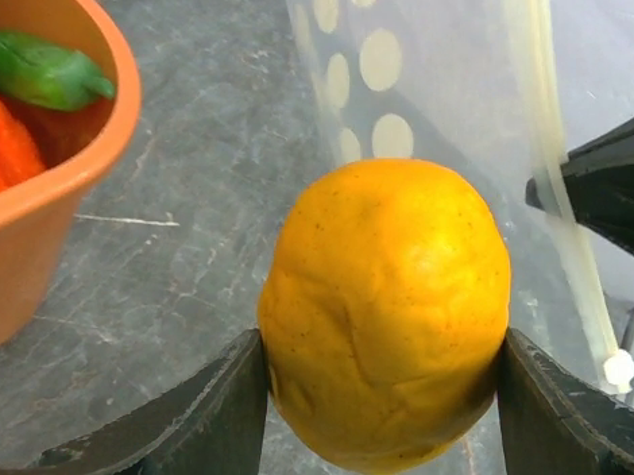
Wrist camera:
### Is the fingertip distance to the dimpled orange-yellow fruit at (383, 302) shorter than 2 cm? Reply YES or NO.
NO

